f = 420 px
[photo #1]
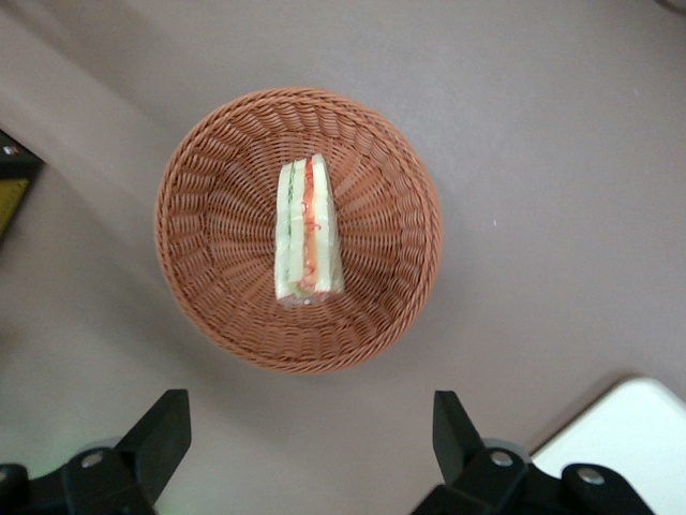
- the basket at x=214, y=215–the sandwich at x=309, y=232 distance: 15 cm
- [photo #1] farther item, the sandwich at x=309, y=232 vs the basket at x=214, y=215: the basket
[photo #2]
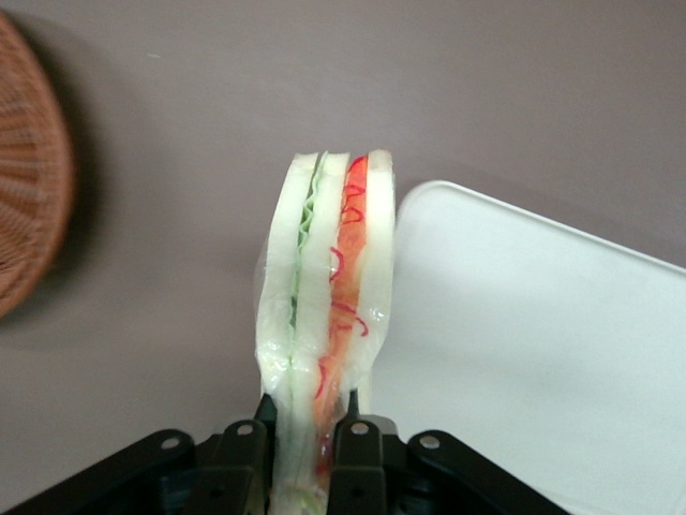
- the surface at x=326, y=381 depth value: 13 cm
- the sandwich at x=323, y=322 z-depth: 14 cm
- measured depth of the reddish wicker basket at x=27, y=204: 36 cm
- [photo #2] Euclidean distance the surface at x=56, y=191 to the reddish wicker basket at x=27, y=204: 7 cm
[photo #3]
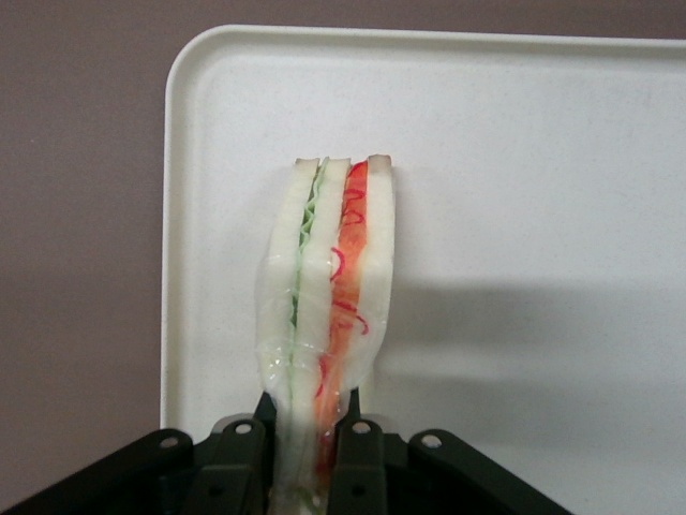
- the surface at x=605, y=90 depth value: 20 cm
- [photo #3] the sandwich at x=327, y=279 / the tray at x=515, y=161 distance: 12 cm
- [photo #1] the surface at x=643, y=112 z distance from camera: 41 cm
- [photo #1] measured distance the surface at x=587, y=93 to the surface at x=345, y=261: 30 cm
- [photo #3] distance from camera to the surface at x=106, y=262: 23 cm
